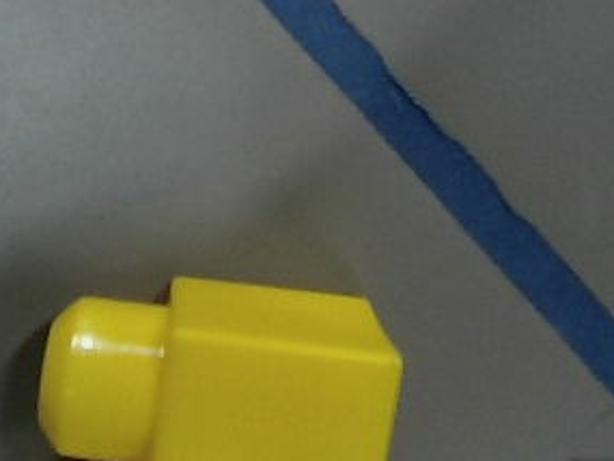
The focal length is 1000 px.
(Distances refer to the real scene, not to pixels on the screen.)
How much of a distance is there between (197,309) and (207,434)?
2.1 centimetres

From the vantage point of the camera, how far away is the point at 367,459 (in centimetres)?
17.1

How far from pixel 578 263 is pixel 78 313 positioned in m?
0.094

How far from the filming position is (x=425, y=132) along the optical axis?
0.187 meters

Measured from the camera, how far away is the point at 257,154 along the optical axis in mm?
181

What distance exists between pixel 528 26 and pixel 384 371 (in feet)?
0.225

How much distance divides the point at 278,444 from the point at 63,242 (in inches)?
2.06

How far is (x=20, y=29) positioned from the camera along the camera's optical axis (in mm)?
171

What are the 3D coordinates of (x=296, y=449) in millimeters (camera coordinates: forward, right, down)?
(170, -2, 36)

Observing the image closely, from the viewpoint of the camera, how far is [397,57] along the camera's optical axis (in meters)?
0.183

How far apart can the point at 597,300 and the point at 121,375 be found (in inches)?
3.59

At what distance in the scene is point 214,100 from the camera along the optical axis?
0.586 feet

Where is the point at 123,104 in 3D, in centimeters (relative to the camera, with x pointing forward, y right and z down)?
(17.7, -3.3, -2.3)

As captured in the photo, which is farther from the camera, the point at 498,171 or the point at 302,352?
the point at 498,171

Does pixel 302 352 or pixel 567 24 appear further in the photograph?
pixel 567 24

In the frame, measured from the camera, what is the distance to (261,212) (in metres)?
0.184

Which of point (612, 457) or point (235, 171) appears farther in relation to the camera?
point (612, 457)

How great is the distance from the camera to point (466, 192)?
0.624 feet

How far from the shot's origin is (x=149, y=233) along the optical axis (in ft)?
0.598

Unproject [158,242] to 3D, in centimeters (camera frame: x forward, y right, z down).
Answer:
(18.3, -2.7, 0.2)

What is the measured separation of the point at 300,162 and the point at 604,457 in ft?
0.274
